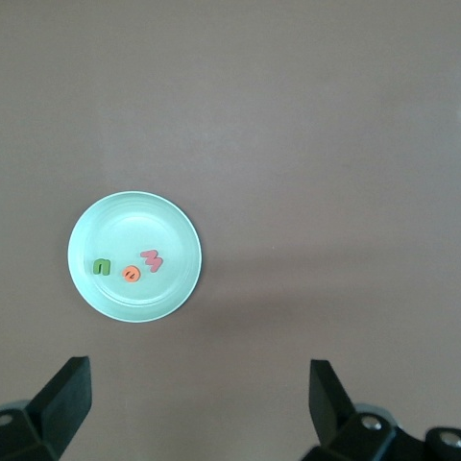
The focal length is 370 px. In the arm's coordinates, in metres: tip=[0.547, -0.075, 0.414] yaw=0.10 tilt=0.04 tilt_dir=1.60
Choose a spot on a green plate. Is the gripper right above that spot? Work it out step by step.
Green plate: at (111, 289)
Going straight down, the gripper lands at: (218, 249)
Gap right in the picture ≈ -0.166 m
Gap up in the picture ≈ -0.060 m
Picture right, in the arm's axes = (cos(yaw), sin(yaw)) = (cos(0.10), sin(0.10)) = (0.995, 0.100)
Picture up, in the arm's axes = (-sin(yaw), cos(yaw)) = (-0.100, 0.995)
Move = gap right * picture right + gap up * picture up = -0.166 * (0.995, 0.100) + (-0.060) * (-0.100, 0.995) = (-0.159, -0.076) m
Goal = tip + move = (0.547, -0.075) + (-0.159, -0.076) = (0.388, -0.151) m
Distance to move = sqrt((-0.159)^2 + (-0.076)^2) = 0.176 m
Lined up (within 0.02 m)? 0.176 >= 0.02, so no
